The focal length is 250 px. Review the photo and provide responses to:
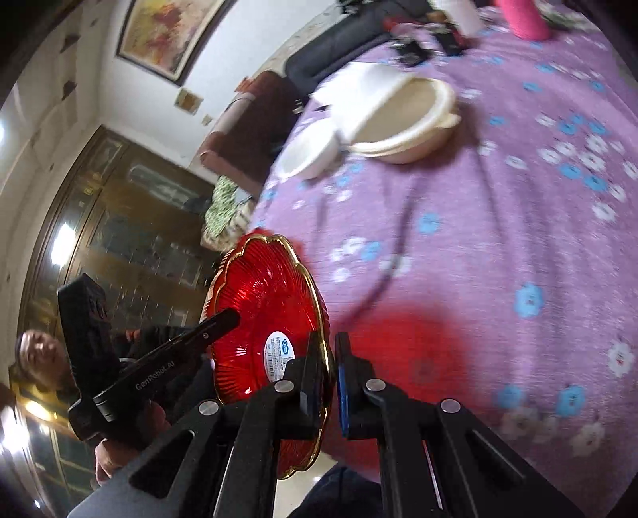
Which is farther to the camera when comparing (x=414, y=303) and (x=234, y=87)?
(x=234, y=87)

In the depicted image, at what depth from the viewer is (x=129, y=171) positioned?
2.20 m

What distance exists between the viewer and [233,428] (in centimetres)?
6.1

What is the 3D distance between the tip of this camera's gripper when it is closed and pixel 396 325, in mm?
67

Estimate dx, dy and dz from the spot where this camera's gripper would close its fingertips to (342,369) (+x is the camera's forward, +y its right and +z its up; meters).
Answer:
(-0.044, 0.005, 0.001)

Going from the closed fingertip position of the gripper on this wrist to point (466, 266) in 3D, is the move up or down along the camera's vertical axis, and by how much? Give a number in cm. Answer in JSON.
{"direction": "up", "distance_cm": 4.2}

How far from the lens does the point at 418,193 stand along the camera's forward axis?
202mm

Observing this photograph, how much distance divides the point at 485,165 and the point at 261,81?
181.0cm

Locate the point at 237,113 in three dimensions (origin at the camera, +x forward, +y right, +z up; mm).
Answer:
(1206, -539, 993)

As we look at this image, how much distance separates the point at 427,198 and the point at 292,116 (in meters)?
1.58

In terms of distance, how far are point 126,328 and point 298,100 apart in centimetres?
298.7

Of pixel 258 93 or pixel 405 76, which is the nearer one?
pixel 405 76

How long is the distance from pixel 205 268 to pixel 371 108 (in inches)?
127.59

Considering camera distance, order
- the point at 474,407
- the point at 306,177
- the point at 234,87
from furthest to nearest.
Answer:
the point at 234,87 > the point at 306,177 > the point at 474,407

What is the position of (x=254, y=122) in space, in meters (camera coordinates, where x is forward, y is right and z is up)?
(1.285, -0.445, 0.956)

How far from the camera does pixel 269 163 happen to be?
4.575 feet

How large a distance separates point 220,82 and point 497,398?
2494 mm

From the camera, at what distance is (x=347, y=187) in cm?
28.2

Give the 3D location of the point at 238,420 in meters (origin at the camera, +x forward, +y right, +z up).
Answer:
(0.064, -0.028, -0.046)

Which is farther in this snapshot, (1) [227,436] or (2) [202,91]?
(2) [202,91]

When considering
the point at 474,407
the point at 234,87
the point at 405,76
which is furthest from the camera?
the point at 234,87

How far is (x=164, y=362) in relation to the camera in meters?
0.12

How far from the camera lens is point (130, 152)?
217.7 cm

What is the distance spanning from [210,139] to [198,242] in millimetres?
2100

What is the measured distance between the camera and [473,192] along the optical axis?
6.36 inches

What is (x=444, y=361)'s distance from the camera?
13.7 centimetres

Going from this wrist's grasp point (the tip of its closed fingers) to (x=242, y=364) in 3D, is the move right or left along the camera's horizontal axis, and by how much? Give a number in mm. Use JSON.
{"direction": "left", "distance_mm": 64}
